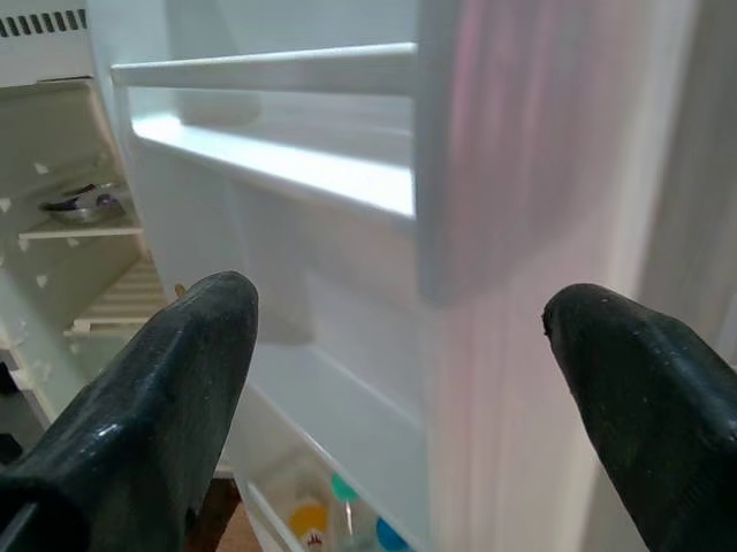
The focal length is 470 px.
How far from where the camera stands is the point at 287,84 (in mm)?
194

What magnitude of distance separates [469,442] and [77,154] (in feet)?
3.054

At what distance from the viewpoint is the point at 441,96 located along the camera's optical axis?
0.397ft

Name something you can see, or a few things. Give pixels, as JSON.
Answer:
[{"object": "door shelf", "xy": [289, 161]}]

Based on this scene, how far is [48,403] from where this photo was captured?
0.777 meters

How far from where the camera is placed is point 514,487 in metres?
0.210

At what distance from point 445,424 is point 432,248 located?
0.076 meters

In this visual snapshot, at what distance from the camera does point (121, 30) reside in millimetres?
359

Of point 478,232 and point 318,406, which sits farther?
point 318,406

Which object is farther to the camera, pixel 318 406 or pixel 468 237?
pixel 318 406

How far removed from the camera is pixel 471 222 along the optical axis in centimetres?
13.7

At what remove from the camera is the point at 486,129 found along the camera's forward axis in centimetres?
12.5

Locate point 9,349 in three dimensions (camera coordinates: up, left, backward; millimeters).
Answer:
(-120, 554, -717)

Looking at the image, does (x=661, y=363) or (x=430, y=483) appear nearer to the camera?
(x=661, y=363)

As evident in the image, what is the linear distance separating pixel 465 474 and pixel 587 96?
0.498 feet

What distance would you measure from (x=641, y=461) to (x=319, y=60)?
6.20 inches

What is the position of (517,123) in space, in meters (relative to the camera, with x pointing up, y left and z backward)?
(0.040, -0.040, -0.127)

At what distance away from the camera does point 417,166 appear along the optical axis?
0.136 m
